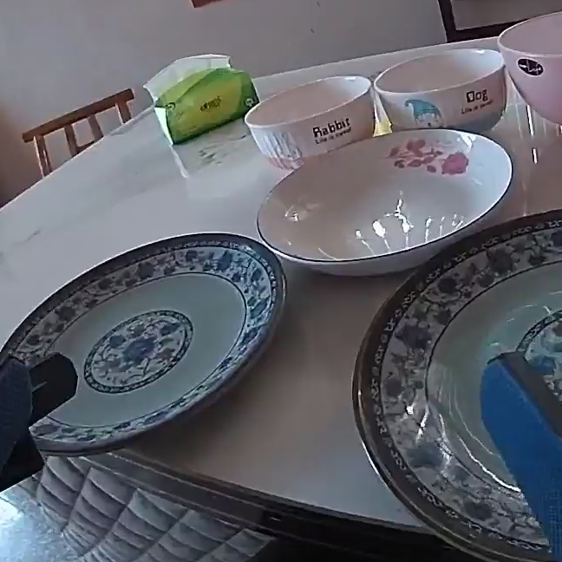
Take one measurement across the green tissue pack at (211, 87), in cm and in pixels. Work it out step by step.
Actual size ≈ 13.1 cm
Edge pixels: (157, 112), (245, 73)
Size in the image = √((245 − 157)² + (112 − 73)²) = 96 px
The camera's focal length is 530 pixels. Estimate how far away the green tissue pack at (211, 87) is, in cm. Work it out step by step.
Distance = focal length × actual size / size in the image = 530 × 13.1 / 96 = 72.3 cm
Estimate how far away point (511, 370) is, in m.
0.099
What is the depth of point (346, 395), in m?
0.232
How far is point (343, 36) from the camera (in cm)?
137.6
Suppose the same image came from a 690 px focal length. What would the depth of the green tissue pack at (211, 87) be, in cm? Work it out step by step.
Distance = focal length × actual size / size in the image = 690 × 13.1 / 96 = 94.2 cm
